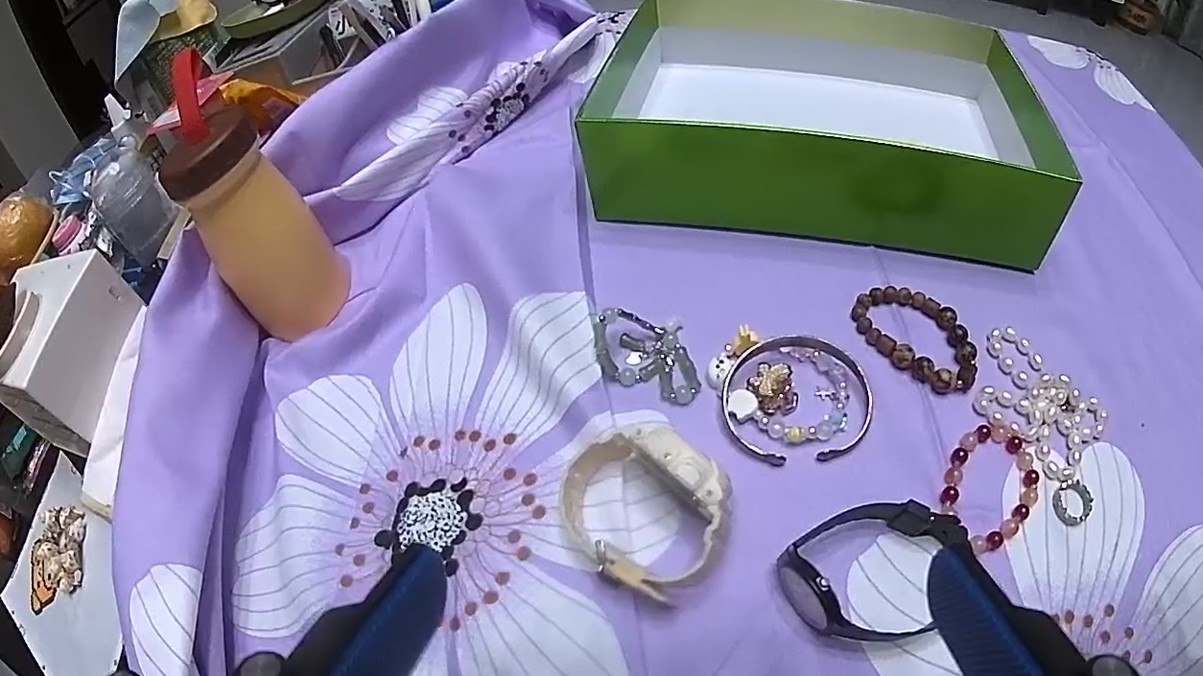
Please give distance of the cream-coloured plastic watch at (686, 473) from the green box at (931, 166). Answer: Somewhere around 19.5 cm.
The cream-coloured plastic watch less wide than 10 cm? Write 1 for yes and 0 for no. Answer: 1
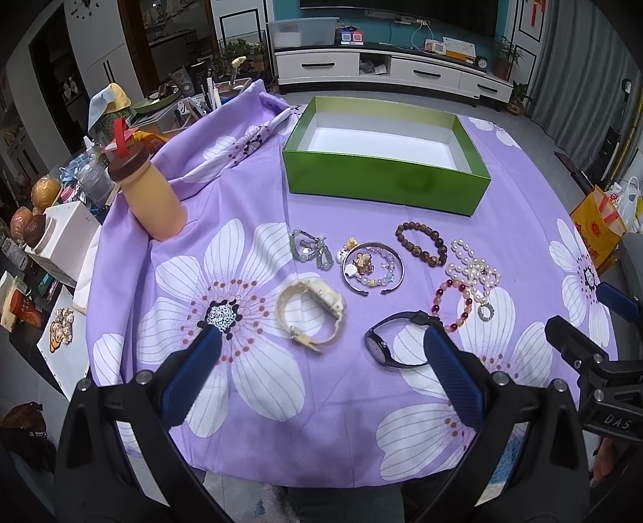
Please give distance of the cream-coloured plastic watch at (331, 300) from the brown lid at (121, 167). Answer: Somewhere around 27.9 cm.
